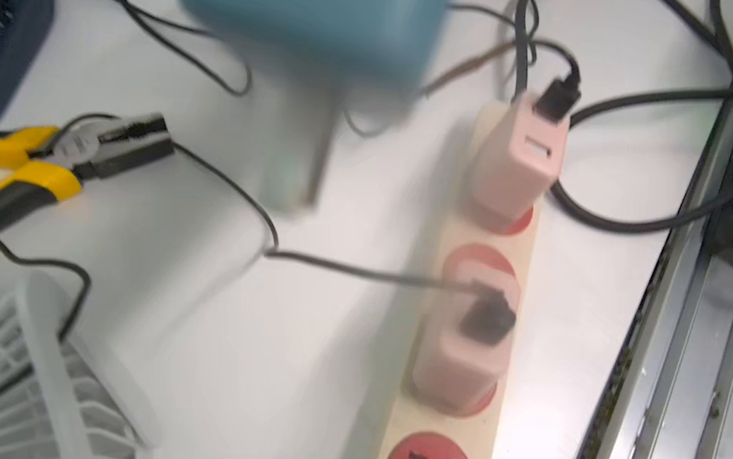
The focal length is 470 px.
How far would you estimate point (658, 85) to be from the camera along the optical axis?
0.358 meters

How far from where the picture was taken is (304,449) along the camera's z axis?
0.672ft

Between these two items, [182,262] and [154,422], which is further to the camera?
[182,262]

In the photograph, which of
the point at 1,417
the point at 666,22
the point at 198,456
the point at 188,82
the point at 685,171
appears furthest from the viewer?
the point at 666,22

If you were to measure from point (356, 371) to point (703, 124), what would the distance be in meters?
0.307

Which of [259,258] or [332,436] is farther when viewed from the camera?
[259,258]

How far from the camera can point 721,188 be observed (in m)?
0.312

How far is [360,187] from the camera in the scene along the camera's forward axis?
277 millimetres

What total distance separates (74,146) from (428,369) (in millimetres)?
203

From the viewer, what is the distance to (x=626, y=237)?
28.9cm

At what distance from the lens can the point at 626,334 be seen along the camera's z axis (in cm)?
25.8

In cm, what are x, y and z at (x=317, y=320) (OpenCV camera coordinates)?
(-2.5, 4.4, 23.5)

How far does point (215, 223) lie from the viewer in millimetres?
252

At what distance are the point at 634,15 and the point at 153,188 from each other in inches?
14.99

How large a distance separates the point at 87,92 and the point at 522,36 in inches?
11.07

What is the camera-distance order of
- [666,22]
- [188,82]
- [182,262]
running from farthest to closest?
[666,22] > [188,82] > [182,262]

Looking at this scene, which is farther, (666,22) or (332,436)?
(666,22)

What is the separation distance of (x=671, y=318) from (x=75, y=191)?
0.328 metres

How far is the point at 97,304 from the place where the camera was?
223 millimetres

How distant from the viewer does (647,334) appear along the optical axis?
26.1 cm

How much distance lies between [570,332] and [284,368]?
0.155m

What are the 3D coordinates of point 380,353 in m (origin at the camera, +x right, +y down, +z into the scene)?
(0.007, 0.059, 0.231)

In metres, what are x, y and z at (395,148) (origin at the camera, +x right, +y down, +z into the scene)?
(0.017, -0.044, 0.294)
